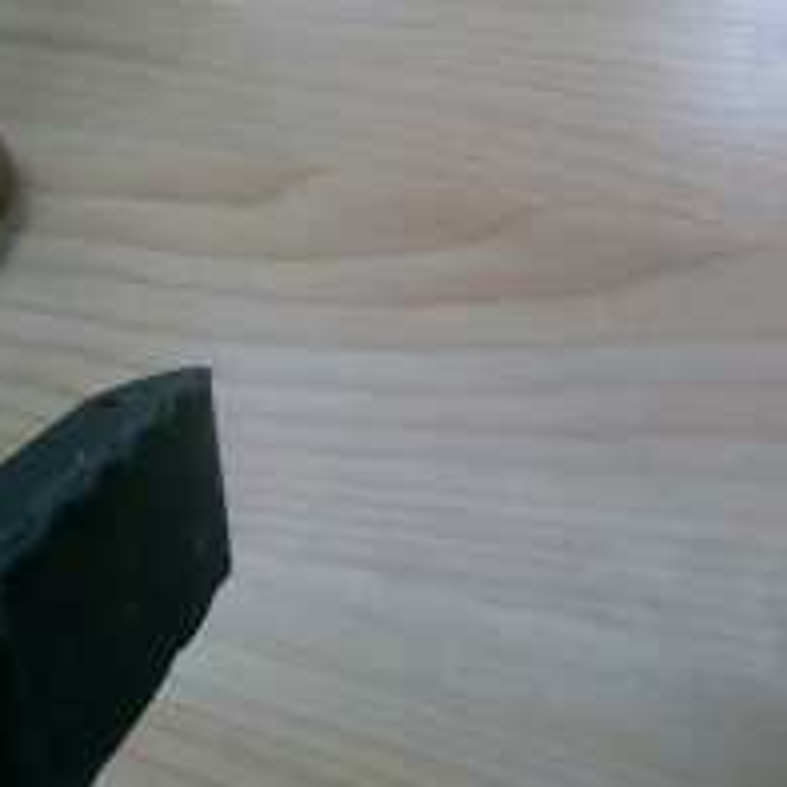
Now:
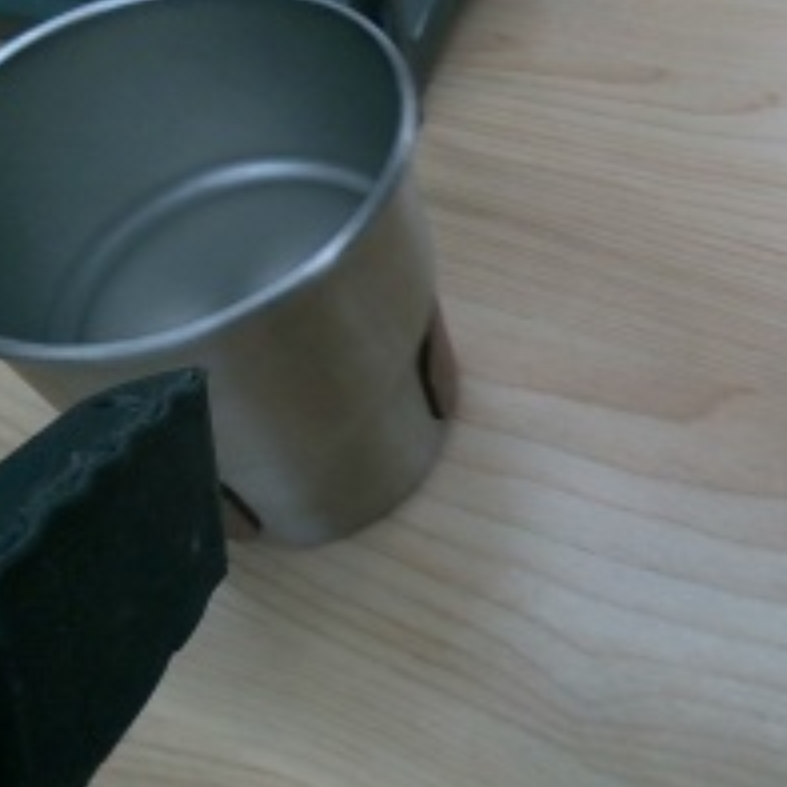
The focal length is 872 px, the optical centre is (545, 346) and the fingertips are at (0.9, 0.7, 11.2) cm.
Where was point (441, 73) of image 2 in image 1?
out of view
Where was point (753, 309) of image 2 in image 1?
[334, 100]
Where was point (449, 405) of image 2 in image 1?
out of view
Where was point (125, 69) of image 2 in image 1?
out of view
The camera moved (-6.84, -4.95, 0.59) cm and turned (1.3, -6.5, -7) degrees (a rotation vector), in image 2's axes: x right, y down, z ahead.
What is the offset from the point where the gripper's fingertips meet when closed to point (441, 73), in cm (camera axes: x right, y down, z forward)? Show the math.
Same point in image 1: out of view, so can't triangulate
Estimated depth ≈ 26.0 cm
Right of the camera = (x - centre x) · depth / focal length = (441 - 545) · 26.0 / 872 = -3.1 cm
Down from the camera = (y - centre y) · depth / focal length = (73 - 346) · 26.0 / 872 = -8.1 cm
From the fingertips = (right, down, depth) - fingertips = (-3.1, -8.1, 26.0) - (0.9, 0.7, 11.2) = (-4.0, -8.8, 14.8) cm
Would the fingertips close on that exact spot? no
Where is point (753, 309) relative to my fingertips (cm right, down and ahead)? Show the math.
Same point in image 1: (334, 100)
Lens distortion: small
Corrected for the turn = (334, 100) rotated by (-1.3, 6.5, 7) degrees = (466, 108)
Shift in x = 466 - 753 = -287 px
Pixels from centre = 466 - 545 = -79 px
Depth = (focal length · move right - pixels from centre · move ahead) / shift = (872 · (-6.84) - (-79) · 0.59) / (-287) = (-5964.48 - (-46.61)) / (-287) = -5917.87 / (-287) = 20.6 cm
Right of the camera = (x - centre x) · depth / focal length = (753 - 545) · 20.6 / 872 = 4.9 cm
Down from the camera = (y - centre y) · depth / focal length = (309 - 346) · 20.6 / 872 = -0.9 cm
From the fingertips = (right, down, depth) - fingertips = (4.9, -0.9, 20.6) - (0.9, 0.7, 11.2) = (4.0, -1.6, 9.4) cm
Would the fingertips close on that exact spot? no
